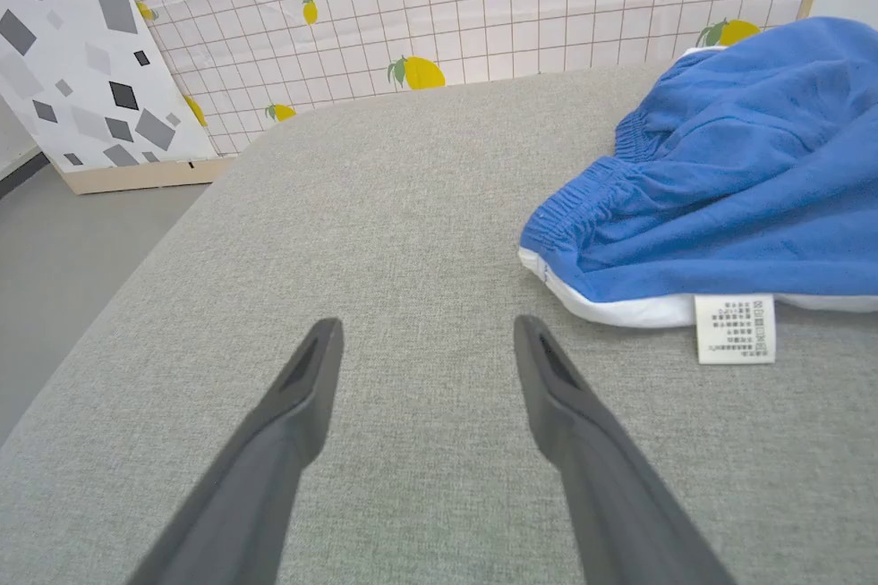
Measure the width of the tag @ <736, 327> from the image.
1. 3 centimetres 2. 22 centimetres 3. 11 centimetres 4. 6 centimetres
1

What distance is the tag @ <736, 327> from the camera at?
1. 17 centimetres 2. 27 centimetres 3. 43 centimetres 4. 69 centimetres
1

